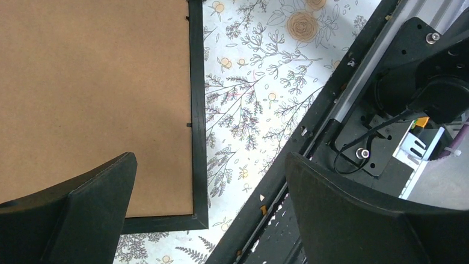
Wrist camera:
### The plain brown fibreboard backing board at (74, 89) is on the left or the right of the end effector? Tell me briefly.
Hmm, left.

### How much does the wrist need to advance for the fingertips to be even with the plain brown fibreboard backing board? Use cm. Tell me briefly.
The plain brown fibreboard backing board: 12.5 centimeters.

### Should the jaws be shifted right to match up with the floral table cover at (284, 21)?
yes

